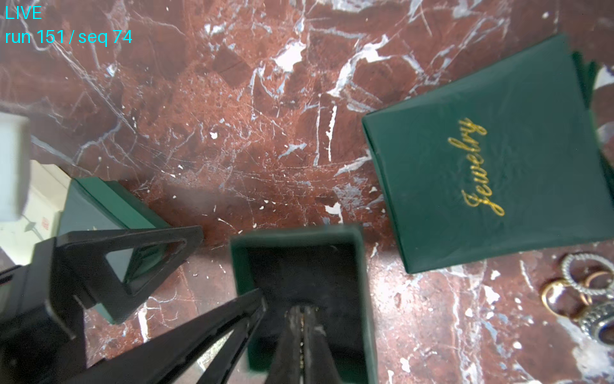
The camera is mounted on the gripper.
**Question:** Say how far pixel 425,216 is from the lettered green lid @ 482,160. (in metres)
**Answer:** 0.034

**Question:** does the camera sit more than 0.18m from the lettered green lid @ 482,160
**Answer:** no

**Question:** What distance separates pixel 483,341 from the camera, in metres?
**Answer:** 0.127

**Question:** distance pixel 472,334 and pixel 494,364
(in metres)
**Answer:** 0.019

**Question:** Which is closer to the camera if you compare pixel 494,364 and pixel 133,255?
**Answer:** pixel 494,364

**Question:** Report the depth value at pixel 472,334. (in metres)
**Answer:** 0.129

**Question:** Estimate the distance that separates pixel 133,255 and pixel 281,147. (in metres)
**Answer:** 0.136

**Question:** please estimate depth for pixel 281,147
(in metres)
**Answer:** 0.154

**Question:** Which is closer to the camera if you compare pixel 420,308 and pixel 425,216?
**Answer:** pixel 425,216

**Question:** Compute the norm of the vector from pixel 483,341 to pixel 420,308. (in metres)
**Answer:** 0.036

